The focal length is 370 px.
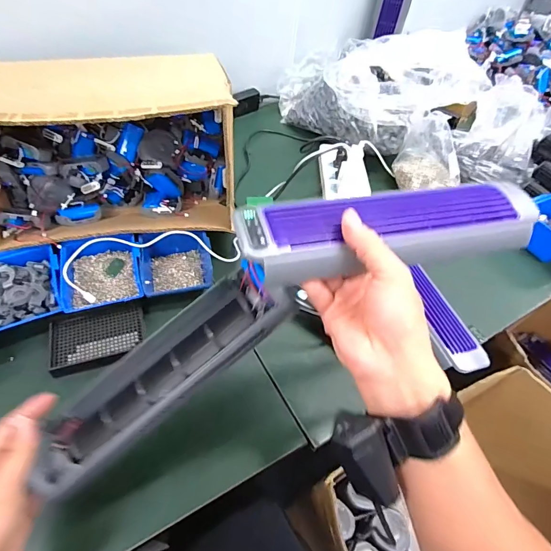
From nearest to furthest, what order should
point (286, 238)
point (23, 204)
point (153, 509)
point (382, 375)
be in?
point (382, 375) → point (286, 238) → point (153, 509) → point (23, 204)

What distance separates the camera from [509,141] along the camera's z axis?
82.9 centimetres

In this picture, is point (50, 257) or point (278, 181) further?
point (278, 181)

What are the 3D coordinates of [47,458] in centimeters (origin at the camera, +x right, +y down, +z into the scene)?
(-22.7, 18.1, 36.1)

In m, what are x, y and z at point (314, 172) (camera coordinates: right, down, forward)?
(0.088, -0.239, 0.852)

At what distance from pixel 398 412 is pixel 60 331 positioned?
488mm

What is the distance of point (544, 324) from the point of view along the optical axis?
143.7 centimetres

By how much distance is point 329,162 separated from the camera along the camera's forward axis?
33.18 inches

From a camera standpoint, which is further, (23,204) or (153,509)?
(23,204)

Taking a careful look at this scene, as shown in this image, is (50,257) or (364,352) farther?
(50,257)

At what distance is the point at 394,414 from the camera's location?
0.286 meters

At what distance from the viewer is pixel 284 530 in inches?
21.97

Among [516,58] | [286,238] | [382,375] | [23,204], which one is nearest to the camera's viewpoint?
[382,375]

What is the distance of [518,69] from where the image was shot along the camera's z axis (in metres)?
1.133

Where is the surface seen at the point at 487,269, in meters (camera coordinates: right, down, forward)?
(0.496, -0.015, 0.906)

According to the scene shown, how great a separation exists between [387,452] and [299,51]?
1.217 meters

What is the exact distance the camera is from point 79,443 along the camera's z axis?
14.50 inches

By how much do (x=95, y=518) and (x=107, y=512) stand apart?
1.4cm

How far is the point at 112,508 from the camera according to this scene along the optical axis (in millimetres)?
449

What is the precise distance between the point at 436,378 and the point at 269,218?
0.591 feet

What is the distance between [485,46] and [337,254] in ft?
4.122

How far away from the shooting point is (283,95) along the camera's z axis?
1018 millimetres

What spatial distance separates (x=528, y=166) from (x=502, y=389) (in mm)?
564
